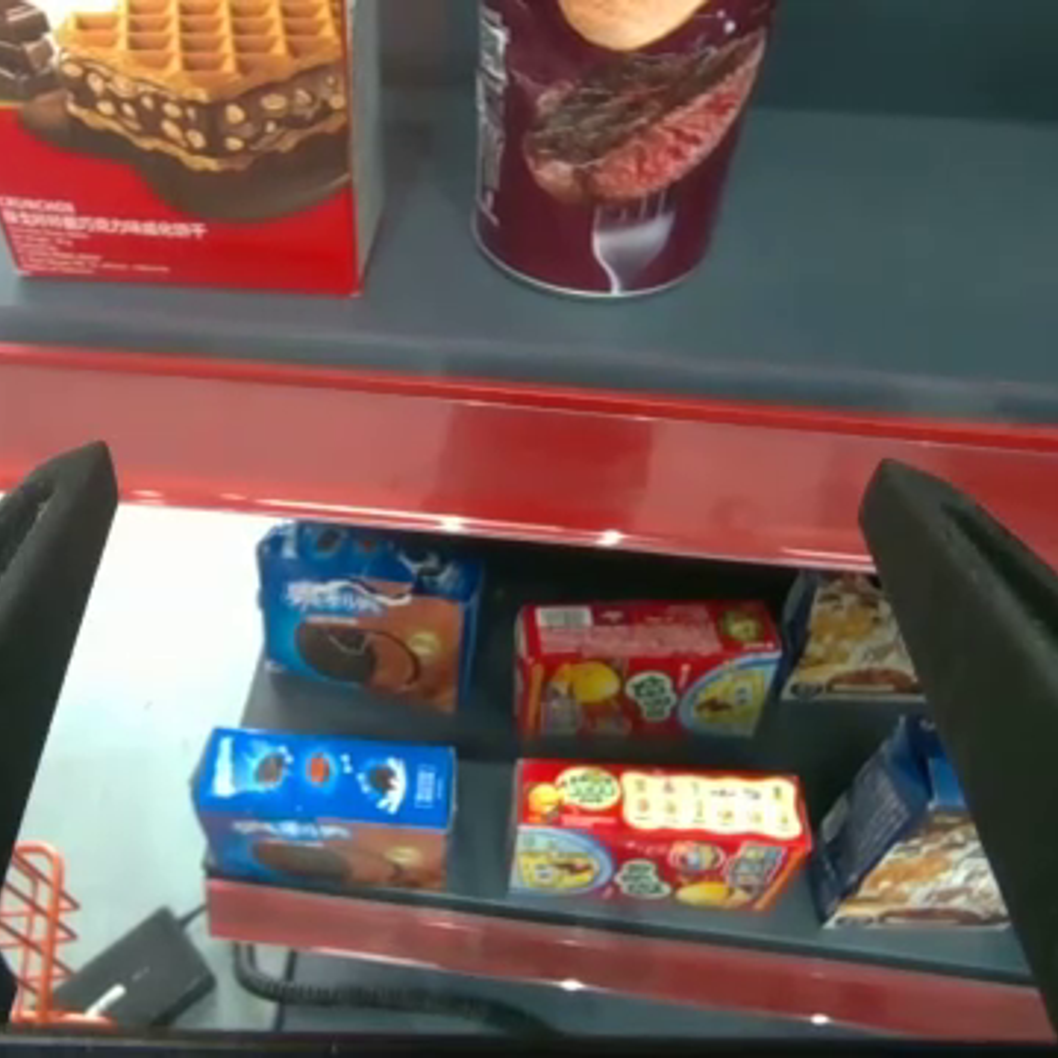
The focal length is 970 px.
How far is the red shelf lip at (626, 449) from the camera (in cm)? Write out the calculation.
Actual size ≈ 3.8 cm
Endpoints: (618, 546), (632, 394)
Size in the image = sqrt((632 - 618)^2 + (546 - 394)^2) = 153 px
Depth = focal length * actual size / size in the image = 970 * 3.8 / 153 = 24.1 cm
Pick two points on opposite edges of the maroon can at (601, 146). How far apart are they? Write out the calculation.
Actual size ≈ 5.9 cm
Endpoints: (481, 144), (734, 149)
Size in the image = sqrt((734 - 481)^2 + (149 - 144)^2) = 253 px
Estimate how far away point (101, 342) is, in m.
0.242
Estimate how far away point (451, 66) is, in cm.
31.7
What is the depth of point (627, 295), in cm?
24.1
